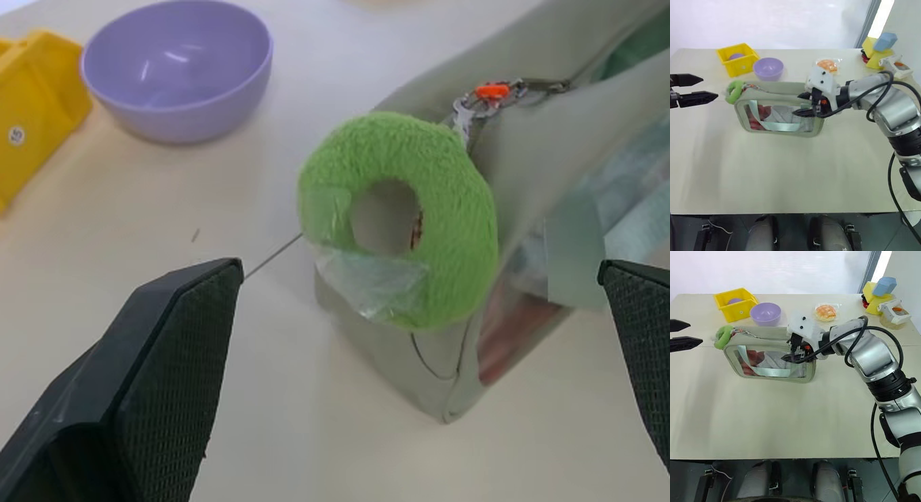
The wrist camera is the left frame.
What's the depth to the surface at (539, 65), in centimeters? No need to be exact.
Around 21cm.

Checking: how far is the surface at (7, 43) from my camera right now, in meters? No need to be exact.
0.39m.

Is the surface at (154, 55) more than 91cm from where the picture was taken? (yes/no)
no

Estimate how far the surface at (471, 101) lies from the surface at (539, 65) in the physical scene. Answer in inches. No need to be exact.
About 2in, straight-line.

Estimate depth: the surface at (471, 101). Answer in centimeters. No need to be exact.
Looks like 18cm.

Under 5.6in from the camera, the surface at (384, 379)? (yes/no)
no

